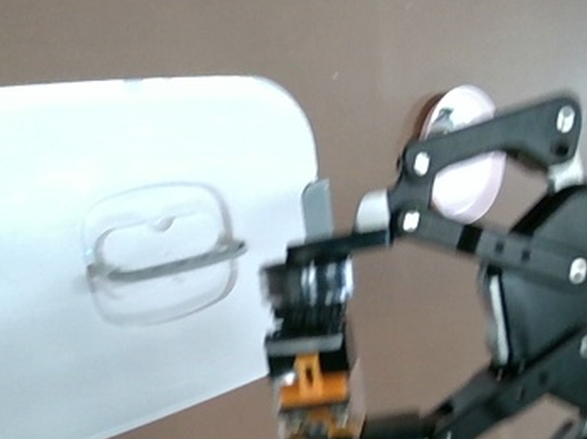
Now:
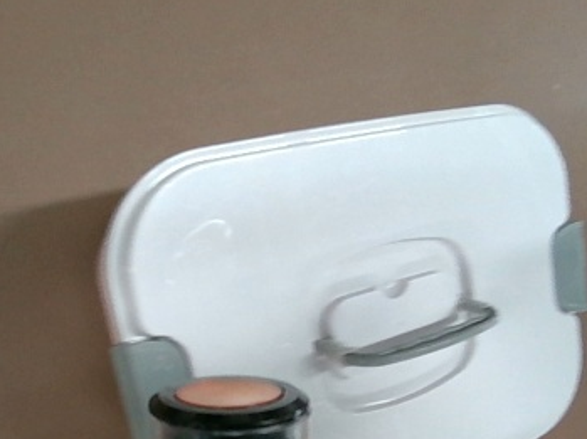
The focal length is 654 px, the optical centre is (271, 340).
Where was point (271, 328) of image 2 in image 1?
[47, 249]
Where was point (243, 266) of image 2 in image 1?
[19, 194]
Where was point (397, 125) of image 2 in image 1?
[161, 85]
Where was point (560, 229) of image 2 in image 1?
[310, 185]
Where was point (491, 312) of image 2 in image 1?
[242, 244]
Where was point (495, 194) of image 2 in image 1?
[251, 151]
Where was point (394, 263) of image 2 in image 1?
[161, 202]
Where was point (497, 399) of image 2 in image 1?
[258, 324]
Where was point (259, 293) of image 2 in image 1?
[35, 218]
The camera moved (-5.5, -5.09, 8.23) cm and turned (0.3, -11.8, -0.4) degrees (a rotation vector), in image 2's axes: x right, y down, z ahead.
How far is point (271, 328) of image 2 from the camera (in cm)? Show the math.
Match in image 1: (47, 249)
Lens distortion: small
With the camera's turn undone = (47, 249) rotated by (-0.3, 11.8, 0.4) degrees = (190, 256)
Disparity in x = 190 - 271 = -81 px
Pixels from centre = 190 - 271 = -81 px
Depth = (focal length · move right - pixels from centre · move ahead) / disparity = (654 · (-5.5) - (-81) · 8.23) / (-81) = (-3597 - (-666.63)) / (-81) = -2930.37 / (-81) = 36.2 cm
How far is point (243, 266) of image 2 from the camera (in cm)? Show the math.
Match in image 1: (19, 194)
Lens distortion: small
With the camera's turn undone = (19, 194) rotated by (-0.3, 11.8, 0.4) degrees = (165, 204)
Disparity in x = 165 - 243 = -78 px
Pixels from centre = 165 - 271 = -106 px
Depth = (focal length · move right - pixels from centre · move ahead) / disparity = (654 · (-5.5) - (-106) · 8.23) / (-78) = (-3597 - (-872.38)) / (-78) = -2724.62 / (-78) = 34.9 cm
